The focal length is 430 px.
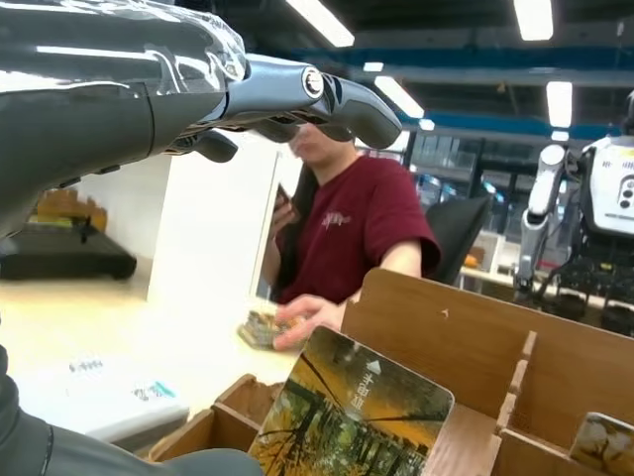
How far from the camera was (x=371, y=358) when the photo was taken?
15.7cm

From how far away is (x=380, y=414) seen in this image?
14.9cm

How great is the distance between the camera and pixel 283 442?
155 mm

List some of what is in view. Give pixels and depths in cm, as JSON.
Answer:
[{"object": "upright card", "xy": [353, 412], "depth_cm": 15.2}]

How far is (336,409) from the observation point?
154mm

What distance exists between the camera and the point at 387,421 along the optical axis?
14.7 centimetres
